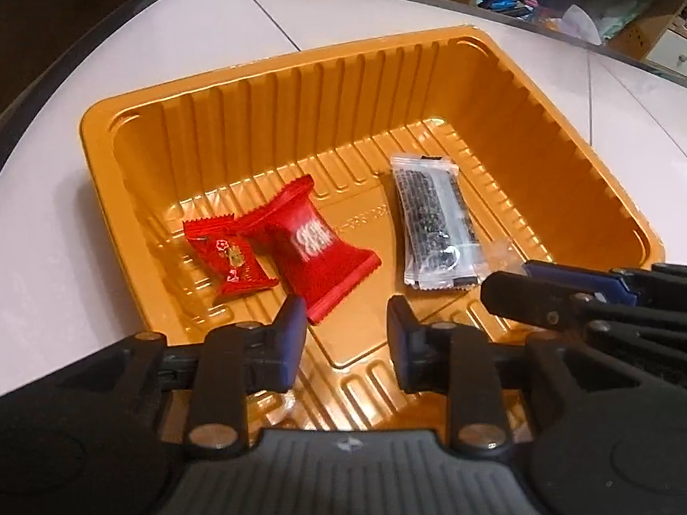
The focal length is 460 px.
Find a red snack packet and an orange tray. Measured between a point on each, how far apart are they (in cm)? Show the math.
Red snack packet: pixel (321, 266), depth ≈ 22.2 cm
Orange tray: pixel (208, 144), depth ≈ 23.3 cm
Difference in the image plane ≈ 8.7 cm
Depth difference = 23.3 - 22.2 = 1.1 cm
Distance = sqrt(difference in the image plane^2 + depth difference^2) = sqrt(8.7^2 + 1.1^2) = 8.8 cm
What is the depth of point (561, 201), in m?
0.283
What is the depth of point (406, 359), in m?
0.102
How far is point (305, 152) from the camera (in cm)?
28.2
